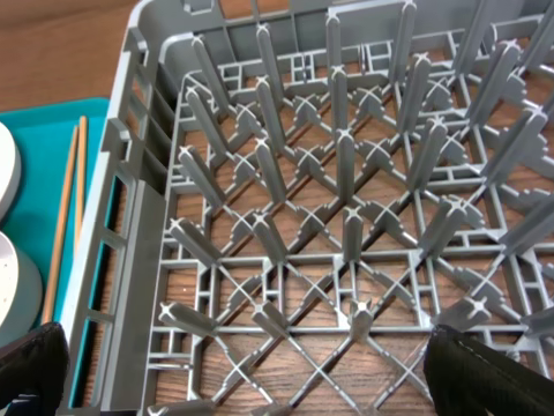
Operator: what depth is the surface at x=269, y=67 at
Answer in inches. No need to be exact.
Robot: Approximately 12 inches.
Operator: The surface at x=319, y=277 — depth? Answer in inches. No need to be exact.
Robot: 11 inches from the camera.
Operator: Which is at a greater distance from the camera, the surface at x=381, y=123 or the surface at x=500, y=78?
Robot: The surface at x=381, y=123 is more distant.
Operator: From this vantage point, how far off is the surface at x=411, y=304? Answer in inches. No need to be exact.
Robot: 10 inches, roughly.
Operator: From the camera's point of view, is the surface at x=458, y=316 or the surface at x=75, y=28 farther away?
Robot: The more distant is the surface at x=75, y=28.
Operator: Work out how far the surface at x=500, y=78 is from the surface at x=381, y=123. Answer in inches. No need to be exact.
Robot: Straight line: 4 inches.
